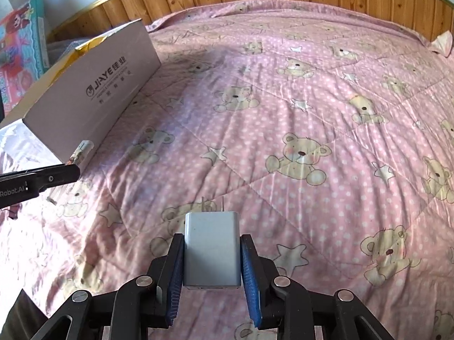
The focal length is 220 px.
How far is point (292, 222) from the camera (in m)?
0.17
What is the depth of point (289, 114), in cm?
23.2
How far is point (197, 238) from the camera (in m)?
0.11
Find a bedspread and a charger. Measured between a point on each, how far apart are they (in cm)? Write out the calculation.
Bedspread: at (344, 133), depth: about 20.1 cm
Charger: at (211, 236), depth: about 10.9 cm
Gap in the image plane: about 17.0 cm
Depth gap = 20.1 - 10.9 = 9.2 cm
Straight-line distance = sqrt(gap in the image plane^2 + depth gap^2) = sqrt(17.0^2 + 9.2^2) = 19.3 cm
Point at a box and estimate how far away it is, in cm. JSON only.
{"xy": [77, 100], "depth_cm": 23.6}
